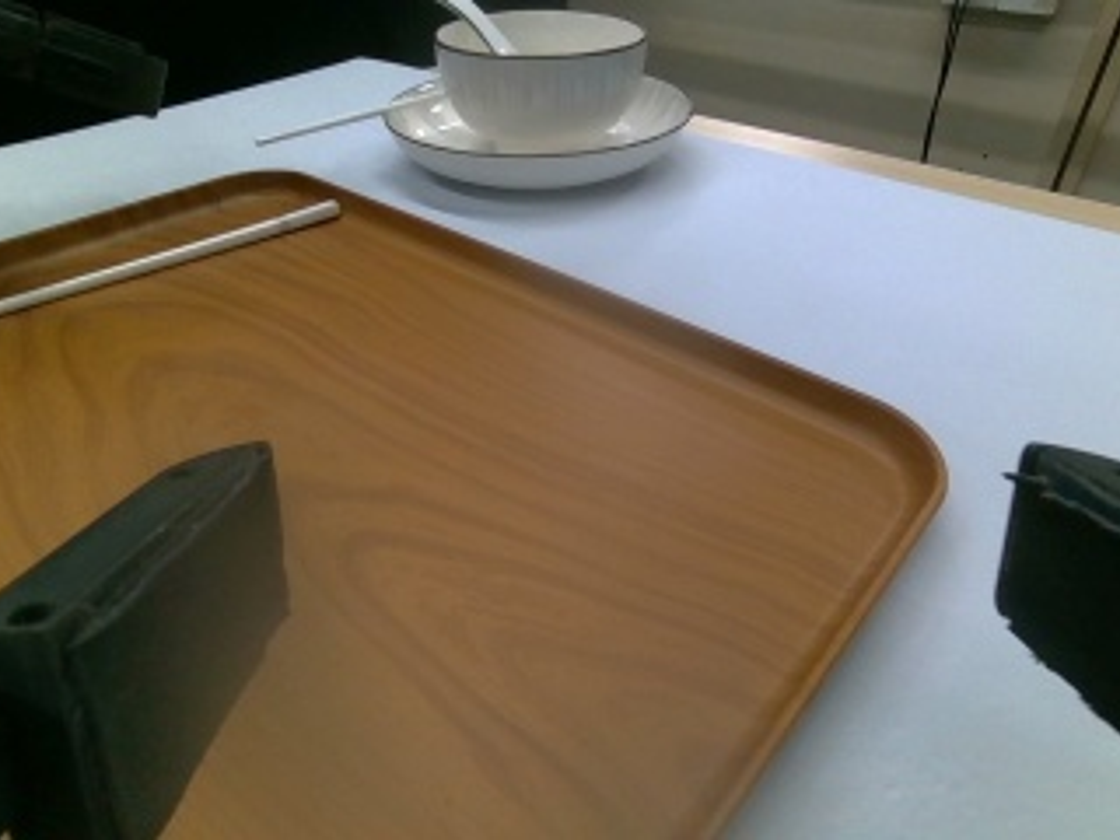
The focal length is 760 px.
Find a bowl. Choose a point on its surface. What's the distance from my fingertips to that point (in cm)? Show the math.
Where the fingertips would meet: at (632, 477), depth ~ 11.2 cm
Bowl: at (540, 96), depth ~ 37.6 cm
Ahead = object depth - fingertip depth = 37.6 - 11.2 = 26.4 cm
Right of the fingertips ~ -2.4 cm
Down from the fingertips ~ -17.0 cm
Distance = sqrt(ahead**2 + right**2 + down**2) = sqrt(26.4**2 + (-2.4)**2 + (-17.0)**2) = 31.5 cm
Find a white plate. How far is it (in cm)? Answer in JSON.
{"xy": [631, 145], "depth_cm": 38.4}
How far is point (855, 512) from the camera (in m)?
0.217
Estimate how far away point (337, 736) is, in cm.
16.6
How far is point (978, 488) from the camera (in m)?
0.231
